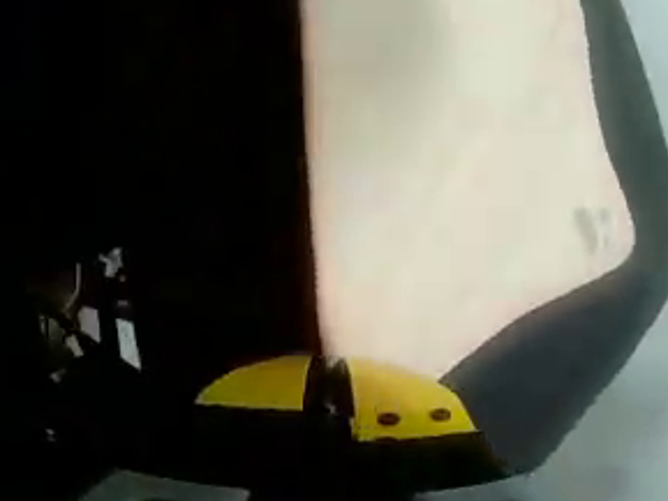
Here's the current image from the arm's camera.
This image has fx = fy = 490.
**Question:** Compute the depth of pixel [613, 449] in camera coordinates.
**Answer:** 68.9 cm

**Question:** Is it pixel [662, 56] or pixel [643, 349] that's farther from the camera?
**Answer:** Pixel [643, 349]

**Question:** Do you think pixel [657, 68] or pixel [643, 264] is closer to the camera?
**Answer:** Pixel [643, 264]

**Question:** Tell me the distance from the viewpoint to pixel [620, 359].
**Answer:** 35.6 cm

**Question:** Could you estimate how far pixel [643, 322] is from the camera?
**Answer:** 40.4 cm

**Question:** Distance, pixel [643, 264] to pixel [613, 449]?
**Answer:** 46.9 cm

